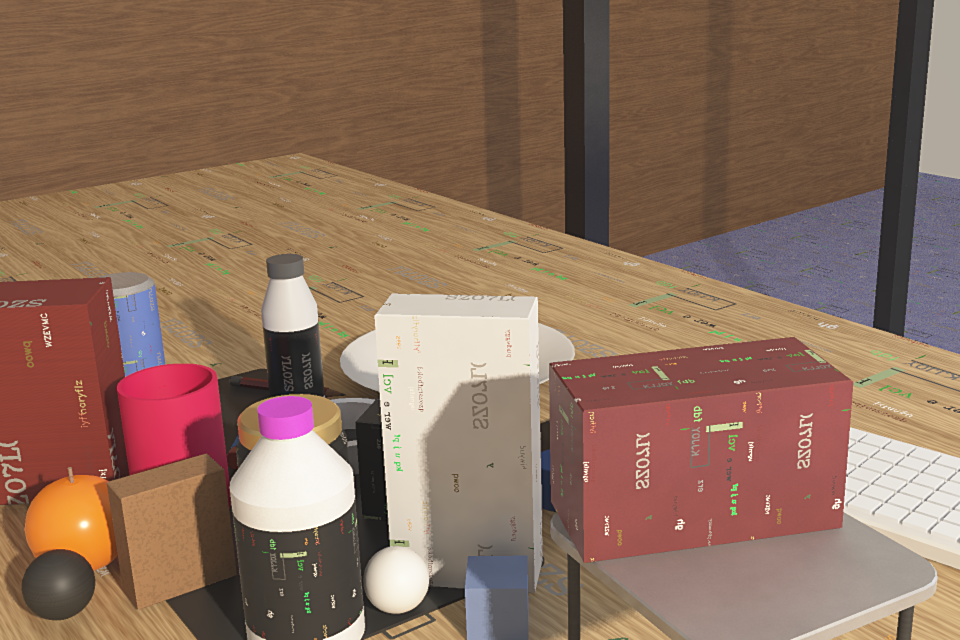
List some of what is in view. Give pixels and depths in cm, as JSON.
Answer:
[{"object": "box", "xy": [697, 447], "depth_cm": 54.8}, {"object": "block", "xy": [497, 598], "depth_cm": 67.9}]

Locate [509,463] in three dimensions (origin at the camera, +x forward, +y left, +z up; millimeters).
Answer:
(703, -18, -86)

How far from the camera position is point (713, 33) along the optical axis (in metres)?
4.378

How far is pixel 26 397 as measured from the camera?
0.838 m

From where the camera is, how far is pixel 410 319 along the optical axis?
68.3 cm

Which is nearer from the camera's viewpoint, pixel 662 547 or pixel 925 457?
pixel 662 547

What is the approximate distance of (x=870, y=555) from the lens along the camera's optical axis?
55.5 cm

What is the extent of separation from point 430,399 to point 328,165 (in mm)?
1337

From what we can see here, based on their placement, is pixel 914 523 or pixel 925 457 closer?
pixel 914 523

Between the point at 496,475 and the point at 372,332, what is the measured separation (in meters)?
0.438

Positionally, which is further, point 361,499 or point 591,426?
point 361,499

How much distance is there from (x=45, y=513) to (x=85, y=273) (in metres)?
0.737

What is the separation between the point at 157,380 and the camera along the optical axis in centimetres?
84.9

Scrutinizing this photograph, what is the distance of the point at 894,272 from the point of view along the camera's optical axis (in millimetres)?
2529

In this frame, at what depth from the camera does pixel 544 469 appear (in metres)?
0.824

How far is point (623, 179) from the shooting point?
4.268 m

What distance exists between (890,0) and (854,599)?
498.7 cm

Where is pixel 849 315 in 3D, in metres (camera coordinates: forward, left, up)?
(3.743, -1.173, 0.014)
